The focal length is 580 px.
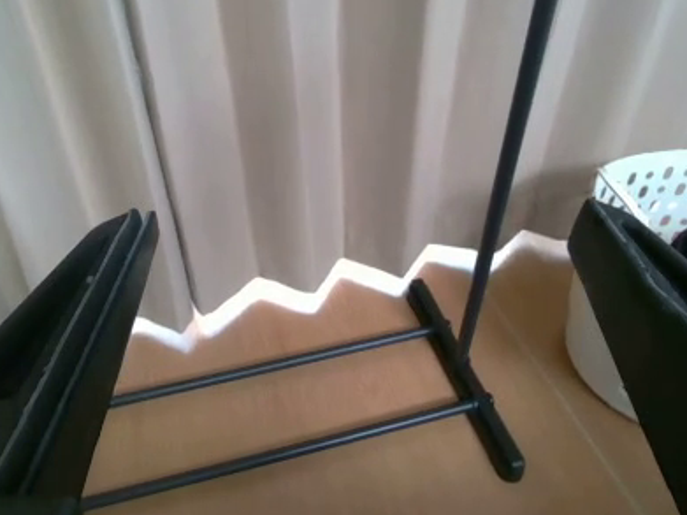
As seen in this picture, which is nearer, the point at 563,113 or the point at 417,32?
the point at 417,32

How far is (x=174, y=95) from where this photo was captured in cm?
76.5

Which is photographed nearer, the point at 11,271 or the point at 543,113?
the point at 11,271

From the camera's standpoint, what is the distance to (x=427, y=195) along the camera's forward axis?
1.09 metres

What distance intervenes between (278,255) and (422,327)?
295mm

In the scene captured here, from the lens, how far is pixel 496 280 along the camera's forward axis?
47.10 inches

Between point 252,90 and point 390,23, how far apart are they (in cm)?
22.2

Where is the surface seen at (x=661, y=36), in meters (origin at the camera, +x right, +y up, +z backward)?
(0.527, 0.368, -0.968)

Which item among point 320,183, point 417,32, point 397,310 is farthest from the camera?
point 397,310

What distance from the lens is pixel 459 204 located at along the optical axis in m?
1.15

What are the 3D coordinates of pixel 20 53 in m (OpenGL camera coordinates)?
(-0.401, 0.254, -0.696)

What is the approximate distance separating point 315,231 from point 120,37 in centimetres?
46.0

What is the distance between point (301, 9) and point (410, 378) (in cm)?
61.7

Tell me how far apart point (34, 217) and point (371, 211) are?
1.843 feet

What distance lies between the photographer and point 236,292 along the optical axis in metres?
1.08

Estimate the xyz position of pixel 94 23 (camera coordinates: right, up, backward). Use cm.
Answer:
(-29.6, 27.9, -67.1)

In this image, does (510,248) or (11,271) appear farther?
(510,248)

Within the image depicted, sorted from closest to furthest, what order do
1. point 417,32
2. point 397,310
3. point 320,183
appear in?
point 417,32 → point 320,183 → point 397,310

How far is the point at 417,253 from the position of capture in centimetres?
116.2

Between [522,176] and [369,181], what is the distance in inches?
12.01

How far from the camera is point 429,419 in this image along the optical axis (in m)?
0.94

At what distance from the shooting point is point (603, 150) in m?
1.10

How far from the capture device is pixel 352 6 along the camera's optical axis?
824mm
